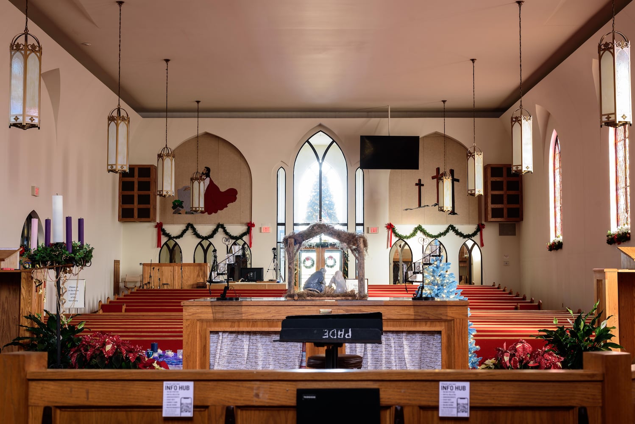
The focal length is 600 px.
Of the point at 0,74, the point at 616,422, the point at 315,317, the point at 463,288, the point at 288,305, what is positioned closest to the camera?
the point at 616,422

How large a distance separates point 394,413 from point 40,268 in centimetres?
255

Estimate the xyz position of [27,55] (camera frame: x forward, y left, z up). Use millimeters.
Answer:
(6254, 3007, 1619)

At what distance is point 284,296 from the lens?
5340 millimetres

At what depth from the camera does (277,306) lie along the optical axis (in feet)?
15.8

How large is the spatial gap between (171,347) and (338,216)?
9.70 meters

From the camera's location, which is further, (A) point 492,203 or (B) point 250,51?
(A) point 492,203

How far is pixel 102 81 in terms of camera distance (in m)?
13.6

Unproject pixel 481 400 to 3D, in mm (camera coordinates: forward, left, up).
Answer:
(2203, -600, -689)

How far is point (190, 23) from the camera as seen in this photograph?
10023 mm

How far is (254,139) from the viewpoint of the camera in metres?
16.1

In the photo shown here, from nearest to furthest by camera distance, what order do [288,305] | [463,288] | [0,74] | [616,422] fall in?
[616,422] < [288,305] < [0,74] < [463,288]

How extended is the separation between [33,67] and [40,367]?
16.2 ft

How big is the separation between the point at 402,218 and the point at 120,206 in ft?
24.2

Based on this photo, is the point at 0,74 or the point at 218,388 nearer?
the point at 218,388

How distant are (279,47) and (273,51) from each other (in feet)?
0.78

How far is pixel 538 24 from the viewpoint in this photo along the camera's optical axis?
1012cm

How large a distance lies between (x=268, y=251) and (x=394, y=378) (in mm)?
13787

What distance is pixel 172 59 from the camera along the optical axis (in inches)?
468

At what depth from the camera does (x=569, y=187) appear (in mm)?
12000

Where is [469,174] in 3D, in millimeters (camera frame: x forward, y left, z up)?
(12430, -3122, 764)

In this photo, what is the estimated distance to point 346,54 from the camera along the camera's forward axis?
11.5m
